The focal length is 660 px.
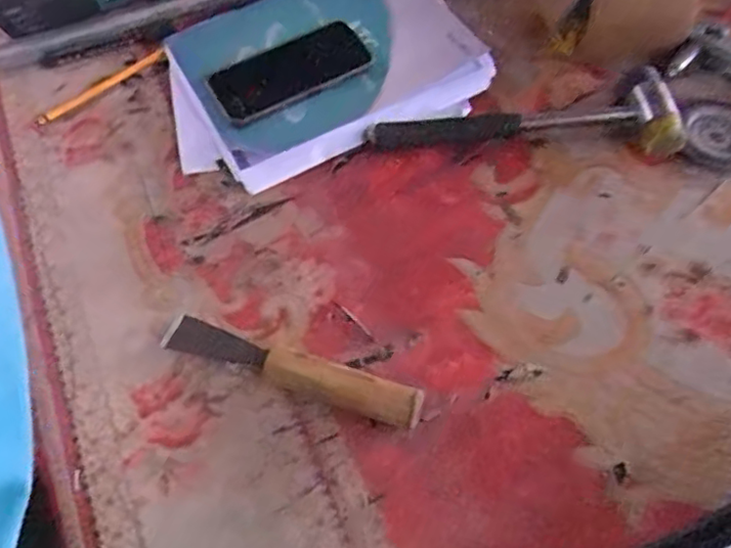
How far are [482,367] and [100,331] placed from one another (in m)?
0.316

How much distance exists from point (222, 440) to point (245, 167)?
256 mm

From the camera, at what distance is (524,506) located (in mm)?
475

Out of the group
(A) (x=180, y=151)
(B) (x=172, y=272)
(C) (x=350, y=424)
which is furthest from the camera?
(A) (x=180, y=151)

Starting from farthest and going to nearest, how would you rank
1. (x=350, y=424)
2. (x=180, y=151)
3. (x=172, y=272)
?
(x=180, y=151), (x=172, y=272), (x=350, y=424)

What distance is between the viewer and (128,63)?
0.740 metres

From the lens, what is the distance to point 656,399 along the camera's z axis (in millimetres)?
509

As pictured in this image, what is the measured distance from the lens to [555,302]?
554 millimetres

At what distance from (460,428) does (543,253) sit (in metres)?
0.173

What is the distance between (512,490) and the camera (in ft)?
1.583

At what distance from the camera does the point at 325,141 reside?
0.640 meters

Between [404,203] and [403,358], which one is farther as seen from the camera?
[404,203]

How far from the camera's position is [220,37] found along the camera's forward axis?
715mm

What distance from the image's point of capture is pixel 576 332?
54.1 centimetres

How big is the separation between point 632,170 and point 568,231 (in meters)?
0.104

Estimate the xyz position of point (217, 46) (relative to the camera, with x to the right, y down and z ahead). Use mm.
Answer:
(-157, -242, 701)

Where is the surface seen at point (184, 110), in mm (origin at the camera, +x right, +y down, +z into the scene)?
(-183, -165, 667)

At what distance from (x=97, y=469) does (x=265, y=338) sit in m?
0.160

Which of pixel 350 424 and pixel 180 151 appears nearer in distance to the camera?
pixel 350 424

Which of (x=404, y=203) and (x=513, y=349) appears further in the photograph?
(x=404, y=203)

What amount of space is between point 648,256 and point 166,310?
16.26 inches

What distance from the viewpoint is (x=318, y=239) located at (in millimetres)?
597

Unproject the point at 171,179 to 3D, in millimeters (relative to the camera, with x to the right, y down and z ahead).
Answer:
(-186, -91, 631)
